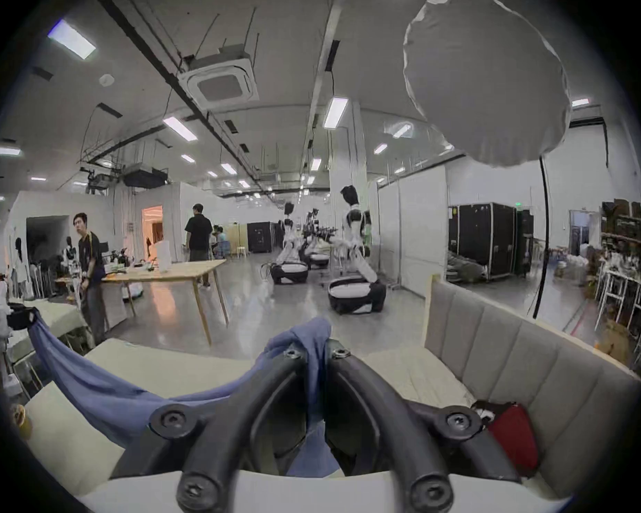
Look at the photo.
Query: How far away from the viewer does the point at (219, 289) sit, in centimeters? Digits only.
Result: 210.8
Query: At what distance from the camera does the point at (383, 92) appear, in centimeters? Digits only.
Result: 416.7
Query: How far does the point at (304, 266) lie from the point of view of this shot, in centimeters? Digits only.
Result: 369.9
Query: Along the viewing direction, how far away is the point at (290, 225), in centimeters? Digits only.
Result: 348.8
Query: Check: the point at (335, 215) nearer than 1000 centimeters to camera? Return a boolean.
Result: True
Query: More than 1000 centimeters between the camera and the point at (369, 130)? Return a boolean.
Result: False
